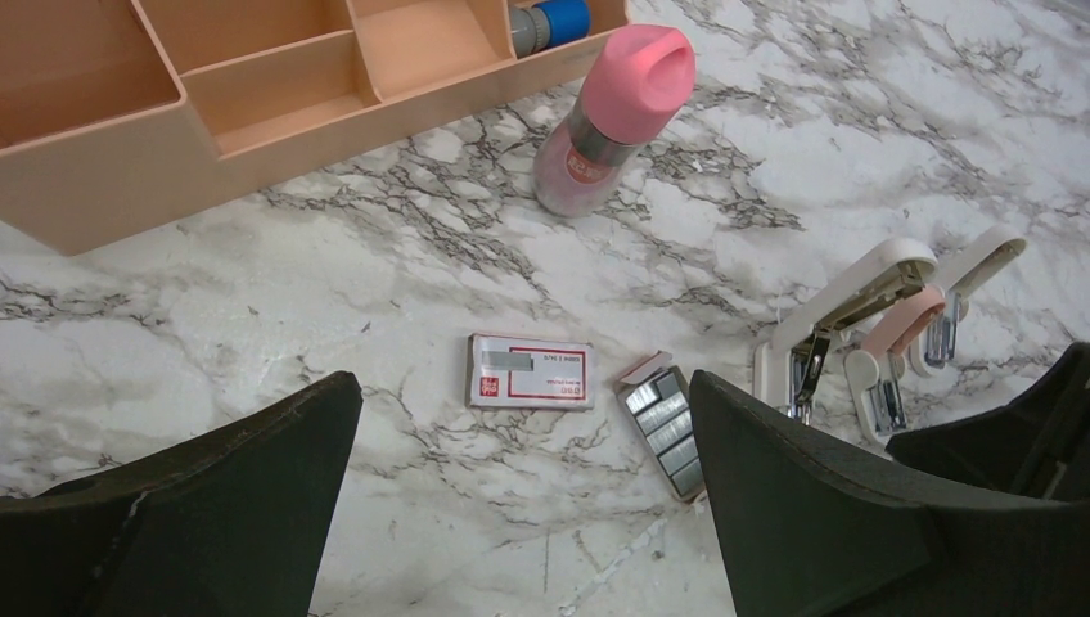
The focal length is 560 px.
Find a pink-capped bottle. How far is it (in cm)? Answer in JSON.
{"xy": [642, 77], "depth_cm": 22.0}
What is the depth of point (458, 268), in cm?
31.6
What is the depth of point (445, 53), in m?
0.317
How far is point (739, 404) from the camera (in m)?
0.116
